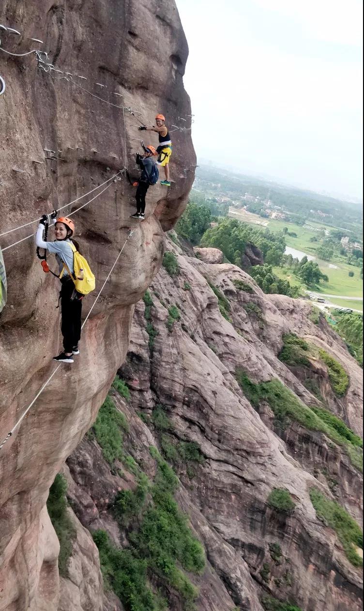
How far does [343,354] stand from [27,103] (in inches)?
1921

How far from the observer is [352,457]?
28.2 metres

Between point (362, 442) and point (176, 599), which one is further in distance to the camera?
point (362, 442)

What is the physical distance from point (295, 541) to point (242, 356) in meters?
11.9

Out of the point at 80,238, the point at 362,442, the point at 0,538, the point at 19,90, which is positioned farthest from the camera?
the point at 362,442

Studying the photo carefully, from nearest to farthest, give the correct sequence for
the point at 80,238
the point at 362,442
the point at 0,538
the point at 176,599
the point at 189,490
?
the point at 0,538 < the point at 80,238 < the point at 176,599 < the point at 189,490 < the point at 362,442

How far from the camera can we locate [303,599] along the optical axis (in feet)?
64.6

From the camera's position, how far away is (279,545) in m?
20.7

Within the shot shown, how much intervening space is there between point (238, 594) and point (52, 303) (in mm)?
17359

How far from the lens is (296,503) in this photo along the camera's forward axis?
2105 centimetres

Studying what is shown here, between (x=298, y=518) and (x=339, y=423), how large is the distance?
531 inches

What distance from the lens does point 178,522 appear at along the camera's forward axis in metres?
17.9

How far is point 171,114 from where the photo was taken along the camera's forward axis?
12.6 m

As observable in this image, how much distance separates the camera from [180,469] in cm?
2098

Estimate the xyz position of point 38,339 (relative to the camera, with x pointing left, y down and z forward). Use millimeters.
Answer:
(2612, 614, 7254)

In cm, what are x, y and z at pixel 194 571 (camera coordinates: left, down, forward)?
(-52, 1126, 1681)

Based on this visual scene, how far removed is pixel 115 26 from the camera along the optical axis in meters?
9.55

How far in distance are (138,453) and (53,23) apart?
54.6 feet

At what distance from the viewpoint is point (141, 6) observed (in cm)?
1039

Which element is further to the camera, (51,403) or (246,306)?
(246,306)

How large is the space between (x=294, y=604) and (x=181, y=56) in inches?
954

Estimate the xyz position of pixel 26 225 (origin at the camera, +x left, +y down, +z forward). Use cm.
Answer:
(230, -119, 588)

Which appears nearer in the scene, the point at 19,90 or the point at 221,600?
the point at 19,90
